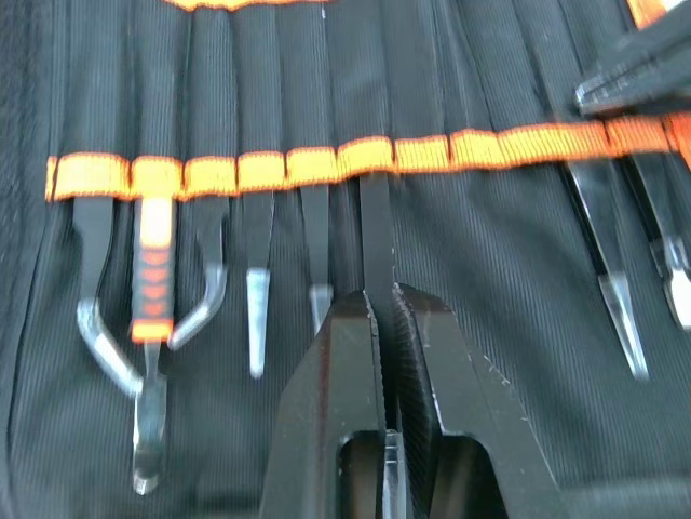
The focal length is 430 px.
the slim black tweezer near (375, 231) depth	10.8cm
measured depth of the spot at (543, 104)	11.7cm
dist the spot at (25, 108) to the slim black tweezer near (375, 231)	10.2cm
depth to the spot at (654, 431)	9.9cm
